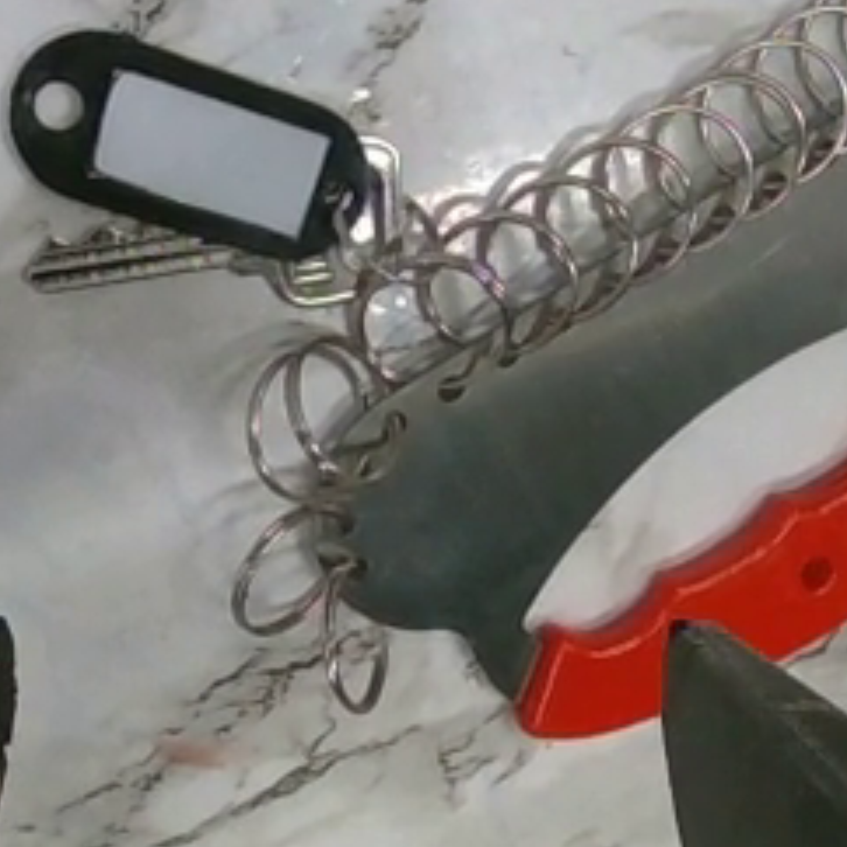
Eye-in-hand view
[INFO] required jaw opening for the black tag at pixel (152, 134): 2 centimeters.
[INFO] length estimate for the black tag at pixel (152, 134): 5 centimeters.
